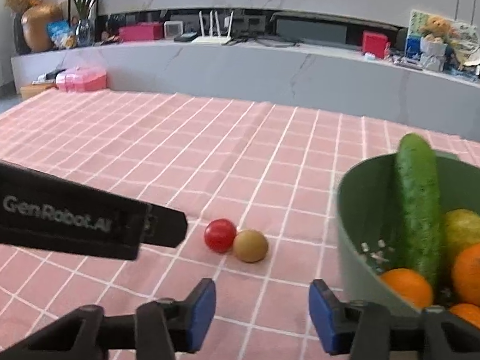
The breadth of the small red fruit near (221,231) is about 0.024m.
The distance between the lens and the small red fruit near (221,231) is 0.276m.
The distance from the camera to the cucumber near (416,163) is 0.239m.
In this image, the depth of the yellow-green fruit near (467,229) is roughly 0.224m.
